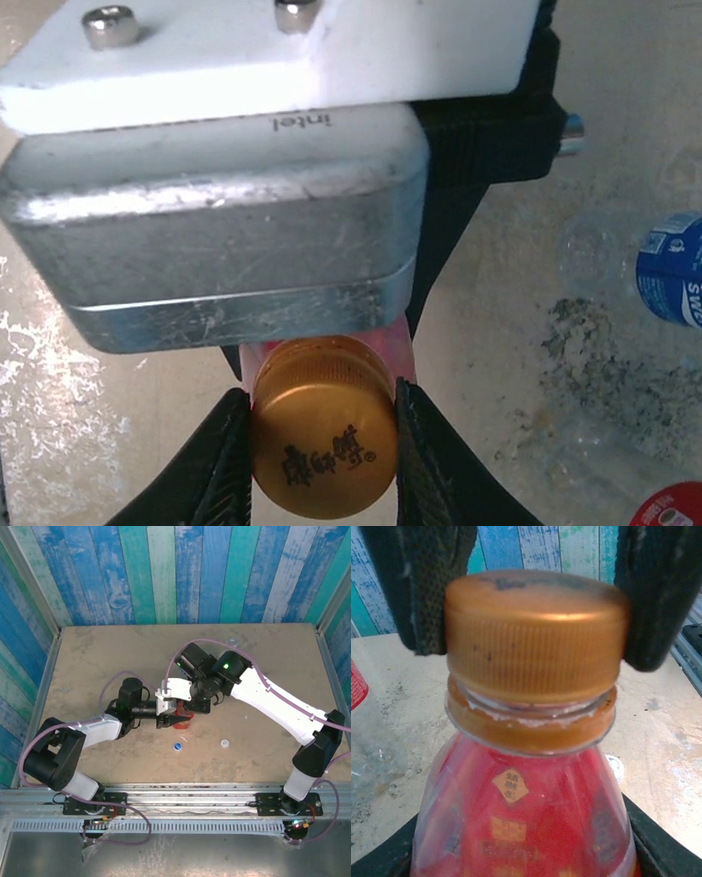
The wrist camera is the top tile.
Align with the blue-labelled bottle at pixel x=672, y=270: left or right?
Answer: right
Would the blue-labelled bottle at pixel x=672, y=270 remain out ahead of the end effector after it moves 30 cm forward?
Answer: no
